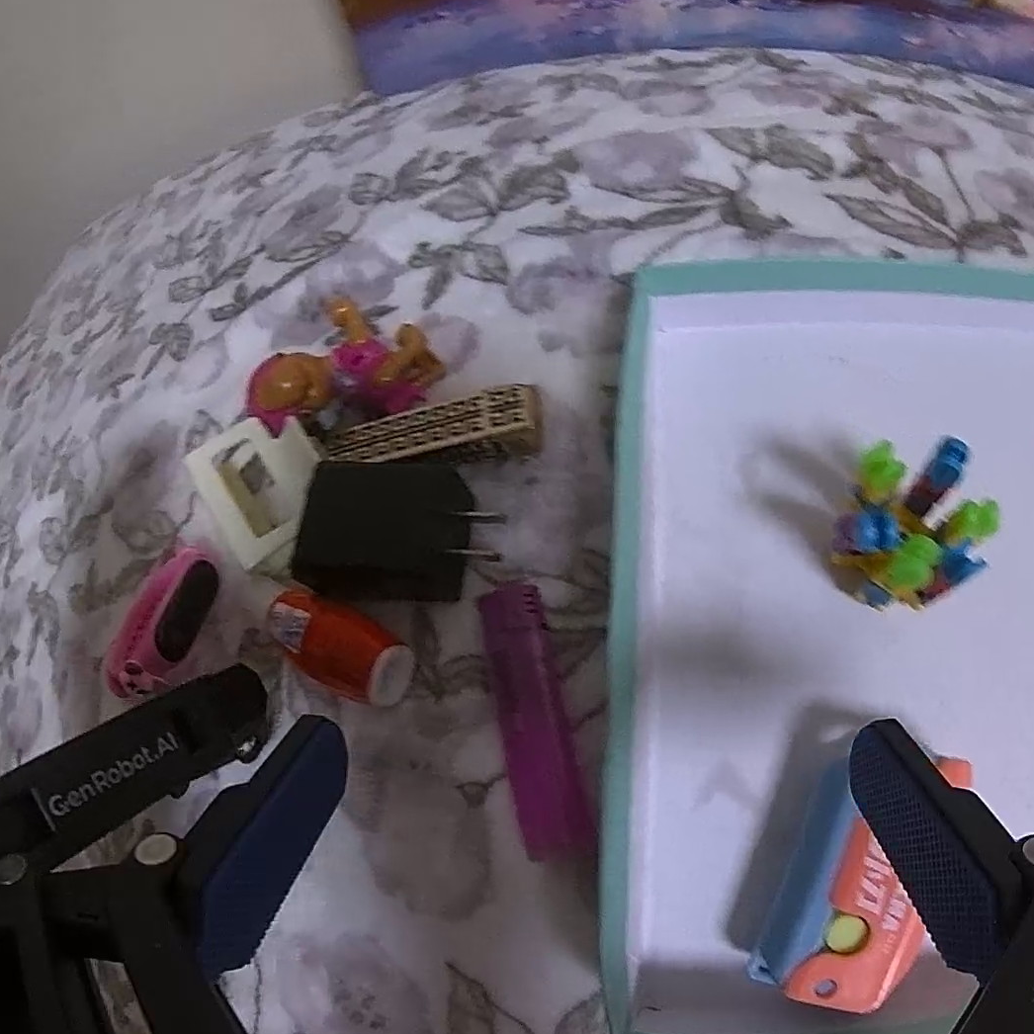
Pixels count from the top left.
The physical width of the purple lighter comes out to 19 millimetres.
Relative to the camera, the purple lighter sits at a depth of 169 millimetres.
